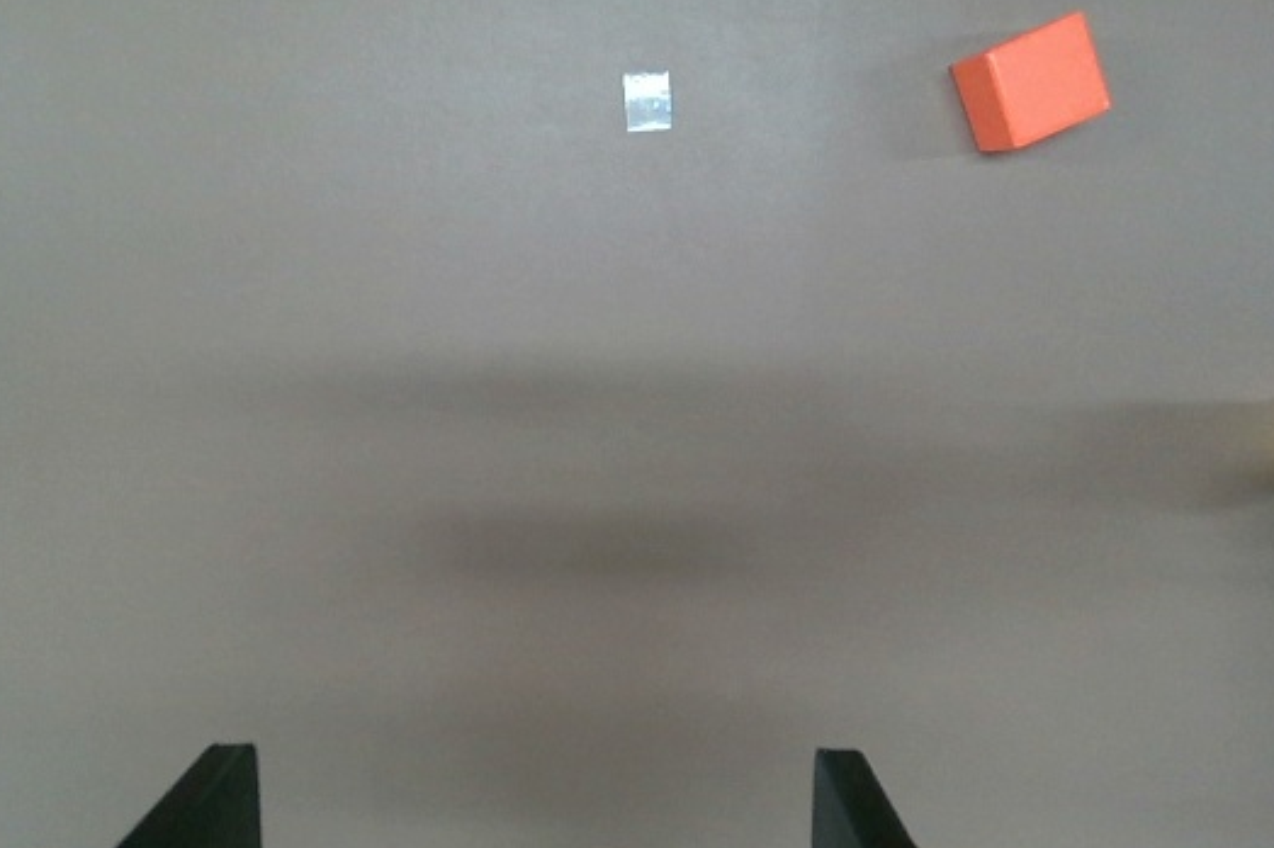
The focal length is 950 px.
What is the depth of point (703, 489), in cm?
55.1
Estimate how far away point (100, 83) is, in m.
0.502
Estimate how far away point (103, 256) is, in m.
0.523
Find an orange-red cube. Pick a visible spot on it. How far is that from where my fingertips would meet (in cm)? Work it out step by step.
Where the fingertips would meet: at (539, 770), depth ≈ 16.4 cm
Orange-red cube: at (1036, 86), depth ≈ 45.5 cm
Ahead = object depth - fingertip depth = 45.5 - 16.4 = 29.1 cm
Right of the fingertips ≈ 22.4 cm
Down from the fingertips ≈ -22.2 cm
Total distance = √(ahead² + right² + down²) = √(29.1² + 22.4² + (-22.2)²) = 42.9 cm
